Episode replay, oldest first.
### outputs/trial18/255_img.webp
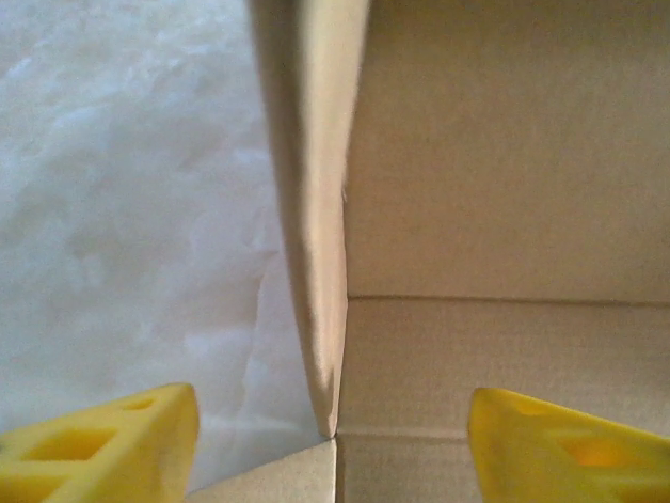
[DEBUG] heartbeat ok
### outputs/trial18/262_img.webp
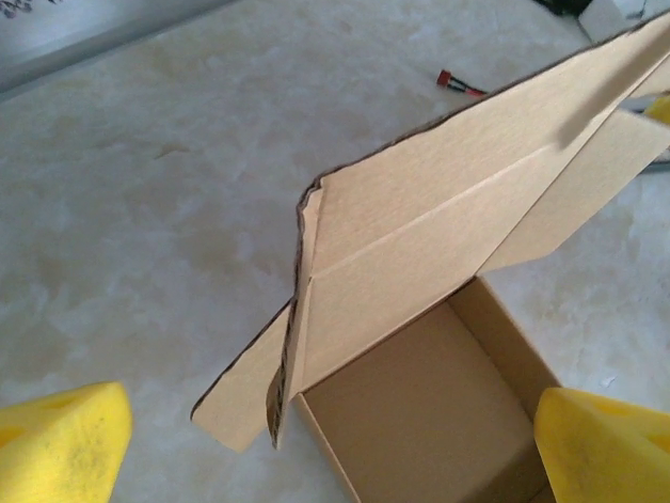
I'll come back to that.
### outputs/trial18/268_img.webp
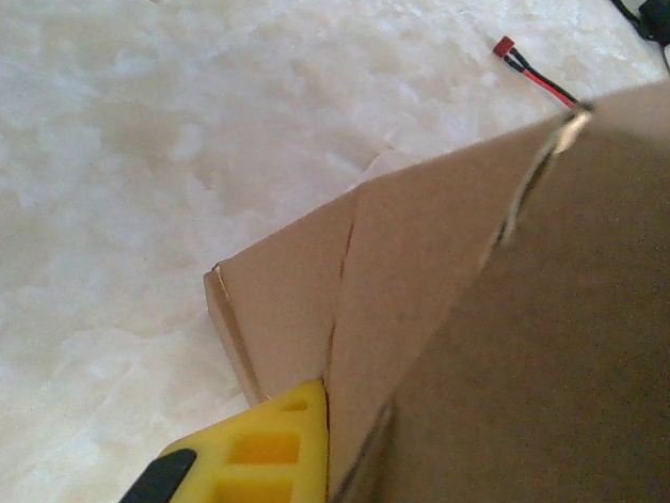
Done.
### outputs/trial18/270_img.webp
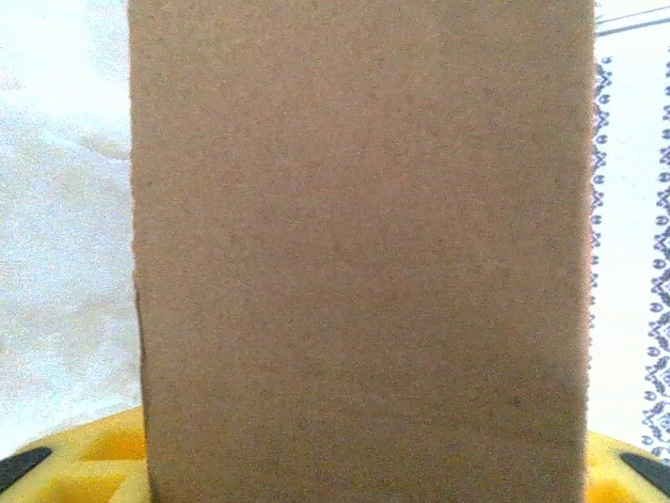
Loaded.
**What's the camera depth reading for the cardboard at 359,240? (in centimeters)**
~5.0 centimeters

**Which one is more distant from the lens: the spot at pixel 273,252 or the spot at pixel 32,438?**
the spot at pixel 32,438

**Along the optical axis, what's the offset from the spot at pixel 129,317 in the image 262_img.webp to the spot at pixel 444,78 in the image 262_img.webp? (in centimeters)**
~12.8 centimeters

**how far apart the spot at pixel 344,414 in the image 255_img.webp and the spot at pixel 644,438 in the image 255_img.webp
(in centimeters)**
~8.1 centimeters

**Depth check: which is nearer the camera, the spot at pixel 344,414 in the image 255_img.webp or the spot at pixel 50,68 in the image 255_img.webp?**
the spot at pixel 344,414 in the image 255_img.webp

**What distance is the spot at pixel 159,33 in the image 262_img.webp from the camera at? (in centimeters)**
~39.1 centimeters

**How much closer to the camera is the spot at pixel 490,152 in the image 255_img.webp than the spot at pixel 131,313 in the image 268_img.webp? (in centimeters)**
10.3 centimeters

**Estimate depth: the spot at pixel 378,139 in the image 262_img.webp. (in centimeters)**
~38.7 centimeters

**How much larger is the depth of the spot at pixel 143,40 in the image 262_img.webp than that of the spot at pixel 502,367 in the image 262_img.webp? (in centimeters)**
~6.8 centimeters

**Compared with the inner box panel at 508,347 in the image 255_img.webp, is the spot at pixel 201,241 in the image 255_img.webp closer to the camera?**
no

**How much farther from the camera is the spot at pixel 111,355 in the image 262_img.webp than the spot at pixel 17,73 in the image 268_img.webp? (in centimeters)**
6.8 centimeters

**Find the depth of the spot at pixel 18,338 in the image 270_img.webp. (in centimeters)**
~12.0 centimeters

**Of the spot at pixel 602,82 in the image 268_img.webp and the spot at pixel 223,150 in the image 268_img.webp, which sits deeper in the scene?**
the spot at pixel 602,82 in the image 268_img.webp

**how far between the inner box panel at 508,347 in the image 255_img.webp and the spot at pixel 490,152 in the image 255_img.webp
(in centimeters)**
~7.5 centimeters

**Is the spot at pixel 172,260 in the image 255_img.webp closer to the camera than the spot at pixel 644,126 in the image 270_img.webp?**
yes

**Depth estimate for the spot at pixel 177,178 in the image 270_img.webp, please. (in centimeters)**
~5.1 centimeters

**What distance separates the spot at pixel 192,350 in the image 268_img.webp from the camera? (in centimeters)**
~19.9 centimeters

